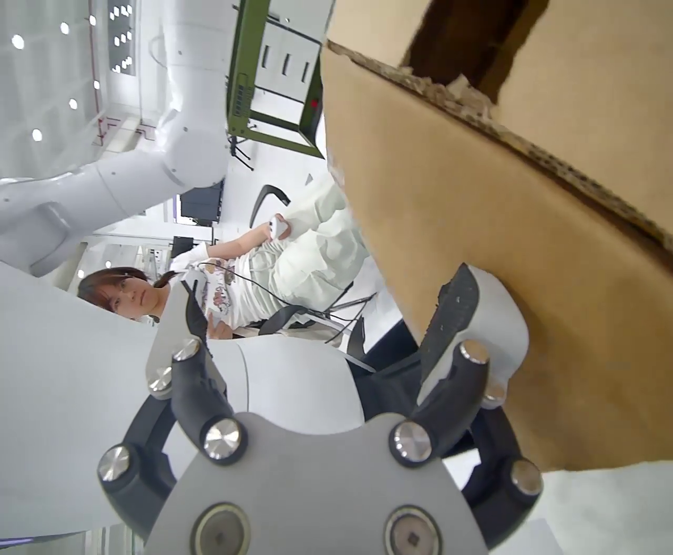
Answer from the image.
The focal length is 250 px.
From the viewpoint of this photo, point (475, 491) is 6.3 cm away.
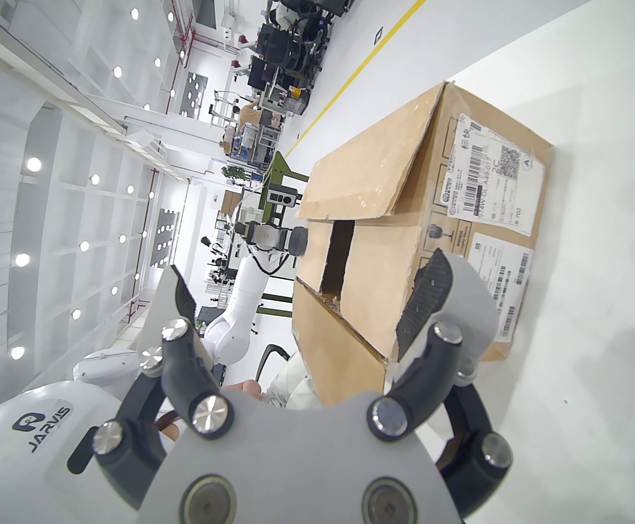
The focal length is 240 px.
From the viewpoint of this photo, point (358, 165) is 28.5 cm away.
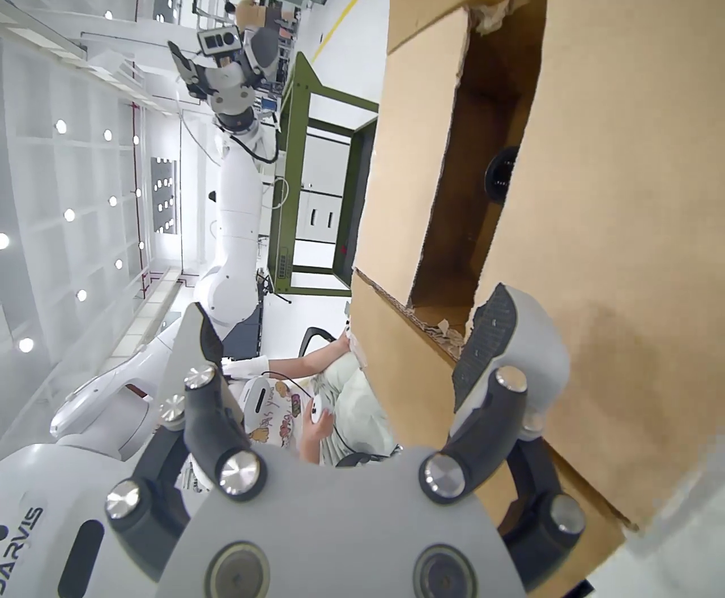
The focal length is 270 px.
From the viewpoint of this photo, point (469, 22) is 16.3 cm away.
